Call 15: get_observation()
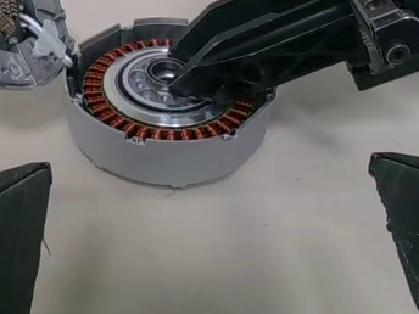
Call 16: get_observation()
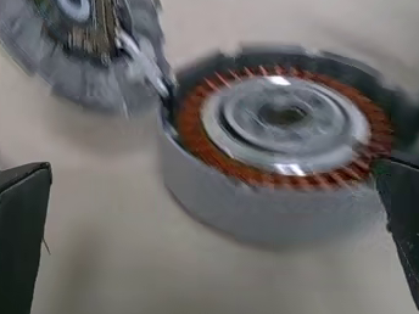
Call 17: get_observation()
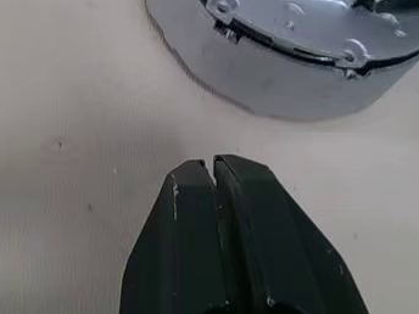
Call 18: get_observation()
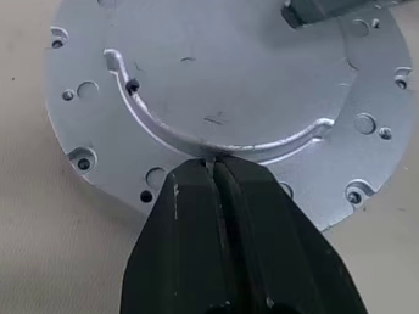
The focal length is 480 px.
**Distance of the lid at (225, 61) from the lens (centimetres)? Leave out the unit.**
11.3

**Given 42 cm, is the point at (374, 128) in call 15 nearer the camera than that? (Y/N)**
Y

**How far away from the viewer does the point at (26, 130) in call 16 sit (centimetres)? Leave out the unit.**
17.4

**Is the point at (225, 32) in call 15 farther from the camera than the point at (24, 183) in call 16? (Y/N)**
Y

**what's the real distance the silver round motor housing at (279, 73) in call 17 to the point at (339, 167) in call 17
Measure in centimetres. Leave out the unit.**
3.5

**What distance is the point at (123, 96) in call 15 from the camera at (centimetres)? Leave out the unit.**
17.6

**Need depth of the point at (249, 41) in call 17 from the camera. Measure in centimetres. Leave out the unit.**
11.9

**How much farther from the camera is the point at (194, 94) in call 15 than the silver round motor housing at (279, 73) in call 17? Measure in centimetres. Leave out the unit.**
5.3

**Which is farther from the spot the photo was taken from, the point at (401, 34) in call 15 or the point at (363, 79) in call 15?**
point at (363, 79) in call 15

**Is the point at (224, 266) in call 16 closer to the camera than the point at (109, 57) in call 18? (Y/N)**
N

